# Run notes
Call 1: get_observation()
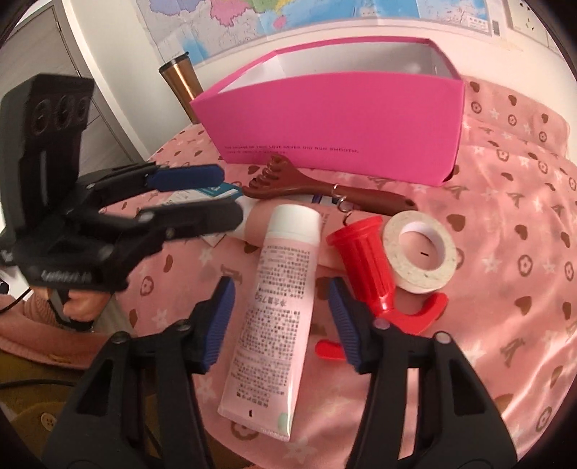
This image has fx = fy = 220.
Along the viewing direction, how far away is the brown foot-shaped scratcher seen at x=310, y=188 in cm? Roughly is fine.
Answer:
18 cm
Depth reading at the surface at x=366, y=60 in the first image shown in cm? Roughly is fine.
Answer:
28 cm
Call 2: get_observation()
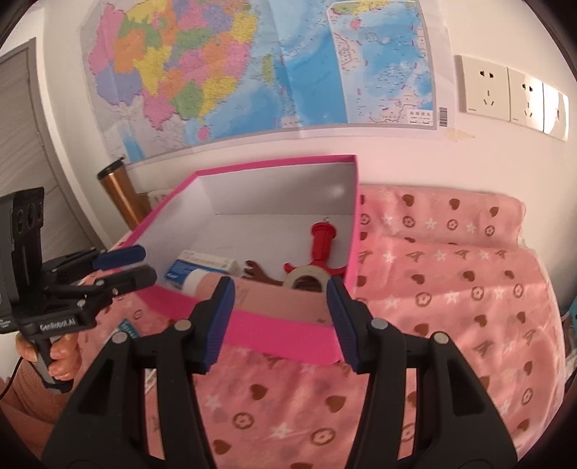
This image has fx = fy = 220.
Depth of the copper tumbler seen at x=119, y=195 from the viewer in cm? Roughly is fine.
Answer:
44 cm
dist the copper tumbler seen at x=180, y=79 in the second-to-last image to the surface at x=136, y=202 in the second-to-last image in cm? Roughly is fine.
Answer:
32 cm
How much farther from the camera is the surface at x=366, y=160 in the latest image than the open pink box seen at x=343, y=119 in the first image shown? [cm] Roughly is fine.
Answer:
14 cm
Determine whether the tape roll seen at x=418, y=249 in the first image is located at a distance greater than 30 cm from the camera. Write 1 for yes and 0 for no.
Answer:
0
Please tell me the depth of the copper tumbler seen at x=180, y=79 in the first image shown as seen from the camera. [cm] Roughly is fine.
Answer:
41 cm
